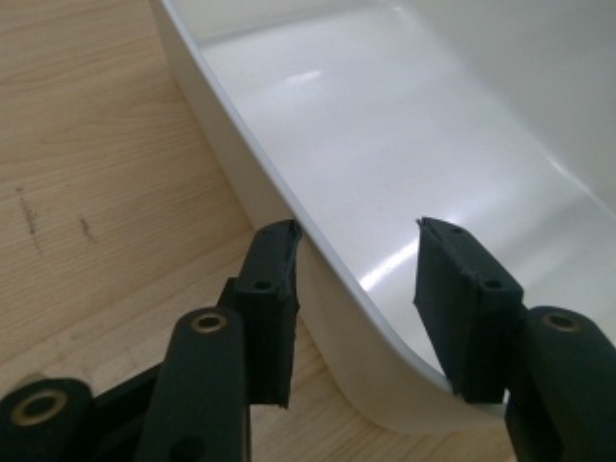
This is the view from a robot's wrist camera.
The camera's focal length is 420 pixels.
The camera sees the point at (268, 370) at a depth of 8 centimetres.
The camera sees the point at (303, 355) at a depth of 18 centimetres.
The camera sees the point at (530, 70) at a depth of 24 centimetres.
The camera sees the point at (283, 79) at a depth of 25 centimetres.
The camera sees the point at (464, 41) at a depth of 27 centimetres.
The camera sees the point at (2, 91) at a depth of 24 centimetres.
